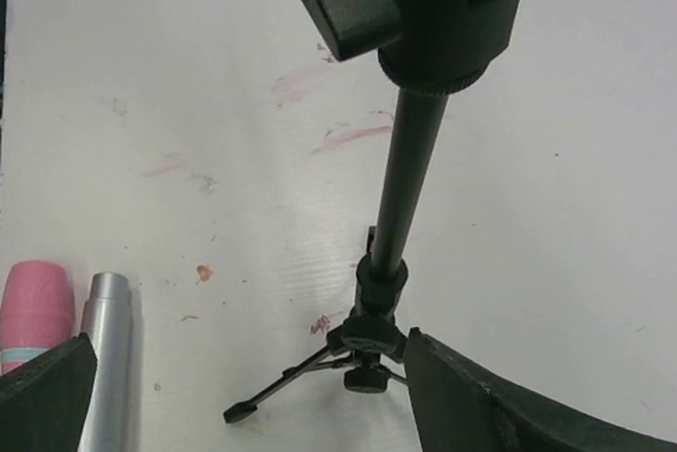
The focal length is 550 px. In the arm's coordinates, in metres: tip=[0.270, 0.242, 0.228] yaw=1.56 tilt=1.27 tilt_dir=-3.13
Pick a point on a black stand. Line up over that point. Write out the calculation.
Black stand: pixel (431, 3)
Where the gripper would land: (290, 438)
Offset right in the picture ≈ 0.039 m
Offset up in the picture ≈ 0.032 m
Picture right, in the arm's axes = (cos(yaw), sin(yaw)) = (cos(1.56), sin(1.56)) = (0.011, 1.000)
Picture up, in the arm's axes = (-sin(yaw), cos(yaw)) = (-1.000, 0.011)
Move = offset right × picture right + offset up × picture up = 0.039 × (0.011, 1.000) + 0.032 × (-1.000, 0.011) = (-0.032, 0.039) m
New position = tip + move = (0.270, 0.242) + (-0.032, 0.039) = (0.238, 0.281) m
Length of the move = √((-0.032)² + 0.039²) = 0.050 m
Already lined up (within 0.02 m)? 0.050 ≥ 0.02, so no
